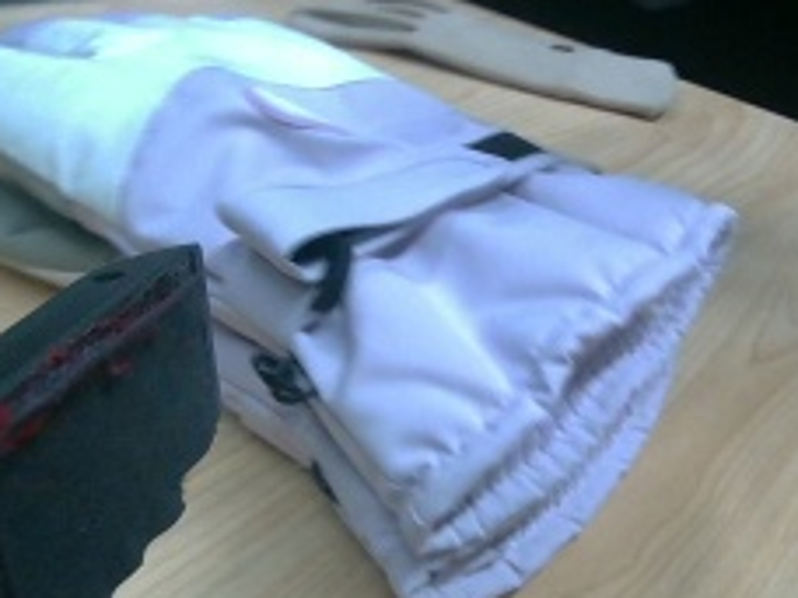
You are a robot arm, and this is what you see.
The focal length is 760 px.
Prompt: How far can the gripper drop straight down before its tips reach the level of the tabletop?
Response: 8.8 cm

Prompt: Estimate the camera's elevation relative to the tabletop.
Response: 15.3 cm

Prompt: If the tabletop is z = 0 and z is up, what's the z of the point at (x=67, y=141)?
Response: 5.4 cm

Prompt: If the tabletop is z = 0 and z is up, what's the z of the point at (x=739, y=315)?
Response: 0.0 cm

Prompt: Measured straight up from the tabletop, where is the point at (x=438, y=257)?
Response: 6.2 cm

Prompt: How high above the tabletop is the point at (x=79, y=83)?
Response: 6.4 cm

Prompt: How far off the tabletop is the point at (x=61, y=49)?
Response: 6.5 cm

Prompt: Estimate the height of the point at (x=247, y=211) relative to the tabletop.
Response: 6.9 cm

